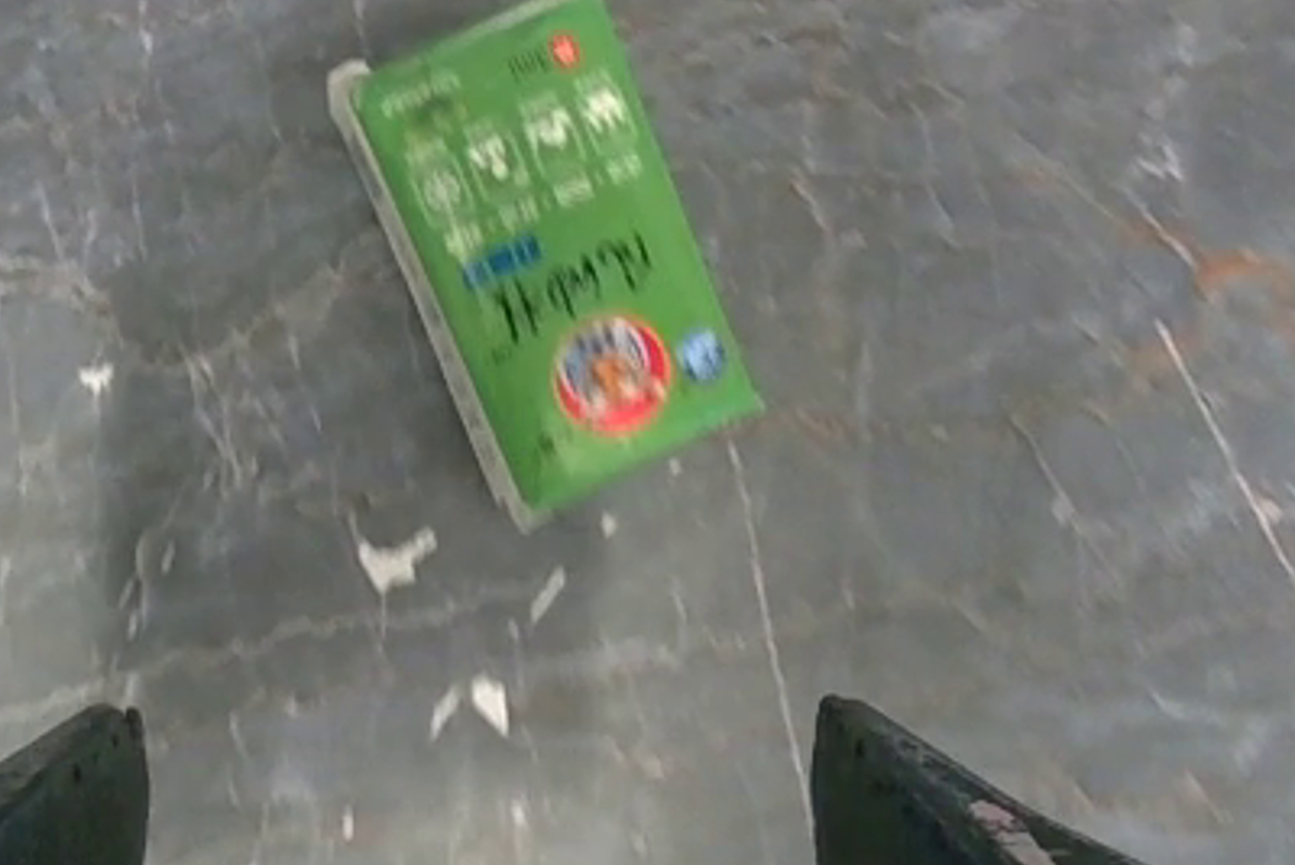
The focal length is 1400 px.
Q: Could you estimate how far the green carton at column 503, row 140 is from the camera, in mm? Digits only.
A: 169
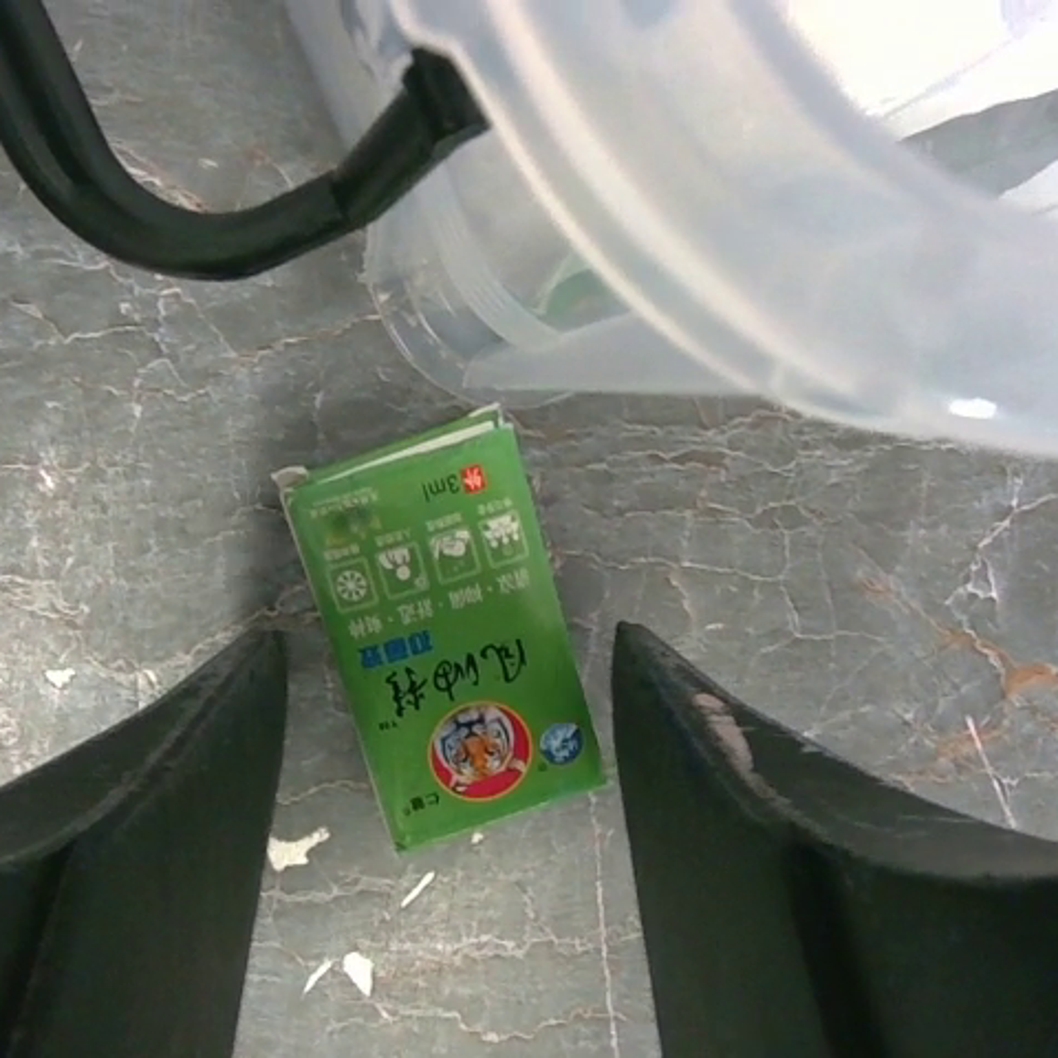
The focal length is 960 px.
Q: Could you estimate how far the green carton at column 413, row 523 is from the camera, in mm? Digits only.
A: 134
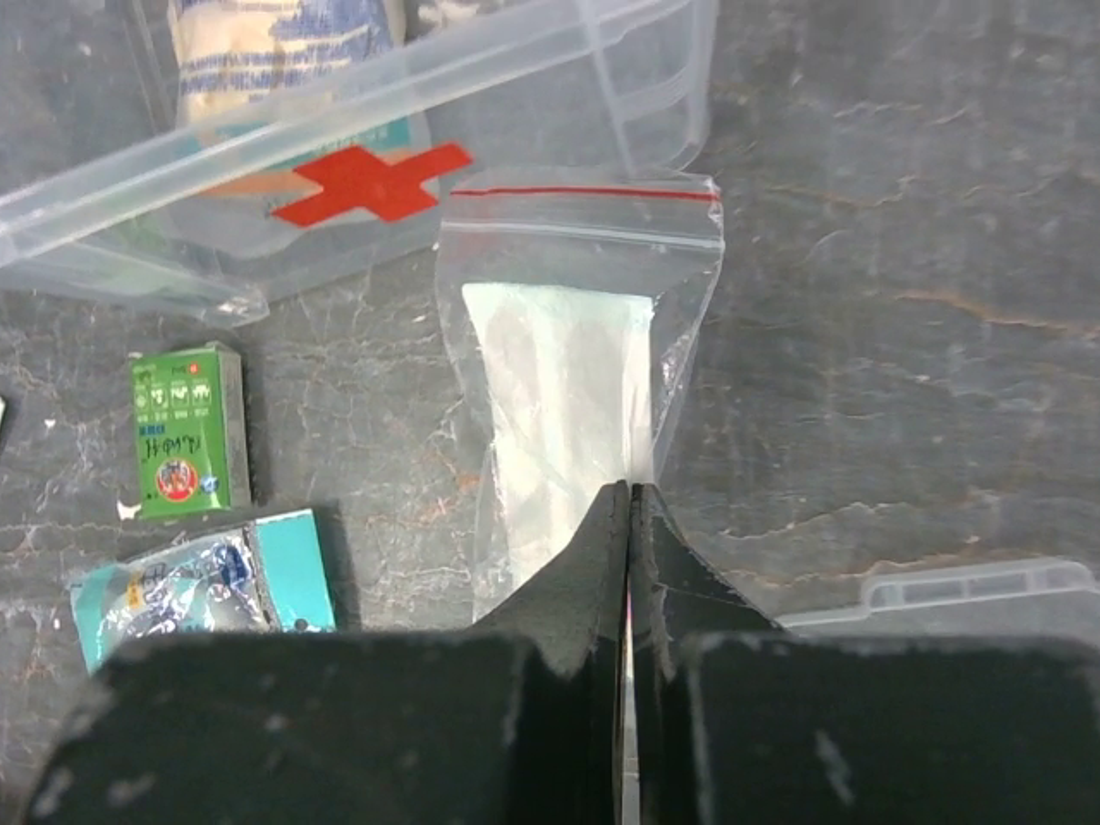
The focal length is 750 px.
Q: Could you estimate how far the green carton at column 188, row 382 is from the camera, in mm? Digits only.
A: 259
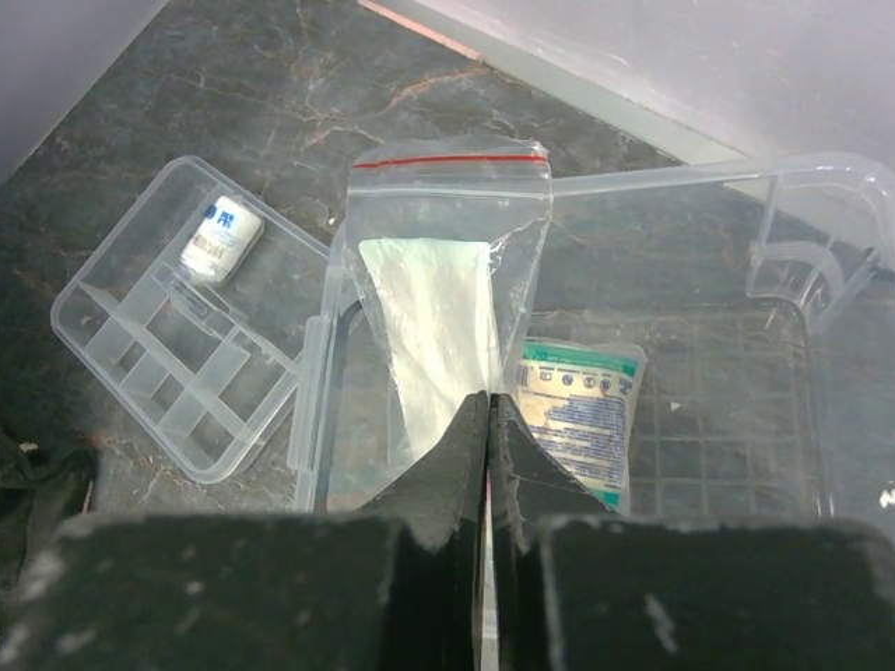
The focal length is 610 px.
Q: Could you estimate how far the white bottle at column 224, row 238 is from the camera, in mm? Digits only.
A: 397
